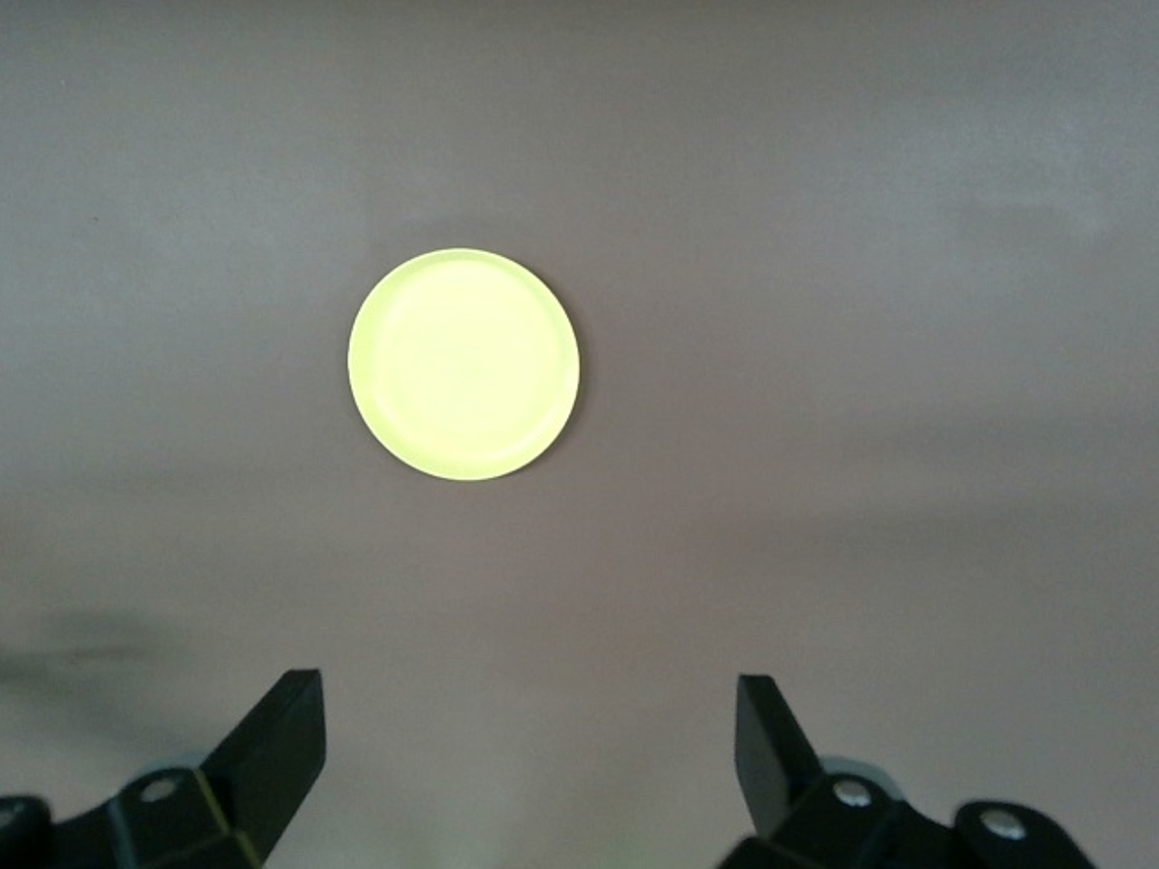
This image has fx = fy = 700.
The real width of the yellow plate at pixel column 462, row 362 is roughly 7.3 inches.
